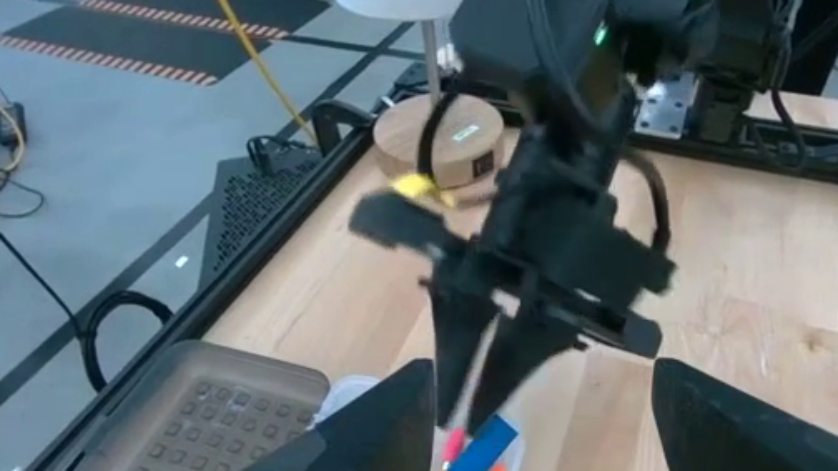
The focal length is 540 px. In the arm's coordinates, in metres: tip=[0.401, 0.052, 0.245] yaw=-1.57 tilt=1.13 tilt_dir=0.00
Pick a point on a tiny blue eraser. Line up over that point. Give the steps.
Tiny blue eraser: at (478, 453)
Where the gripper would land: below the image
Offset right in the image ≈ -0.025 m
Offset up in the image ≈ 0.104 m
Image right, in the arm's axes = (cos(yaw), sin(yaw)) = (cos(-1.57), sin(-1.57)) = (0.001, -1.000)
Image up, in the arm's axes = (-sin(yaw), cos(yaw)) = (1.000, 0.001)
Move = offset right * image right + offset up * image up = -0.025 * (0.001, -1.000) + 0.104 * (1.000, 0.001) = (0.104, 0.025) m
Target = tip + move = (0.401, 0.052) + (0.104, 0.025) = (0.505, 0.077) m
Length of the move = sqrt(0.104^2 + 0.025^2) = 0.107 m
Lined up before the move (within 0.02 m)? 0.107 >= 0.02, so no
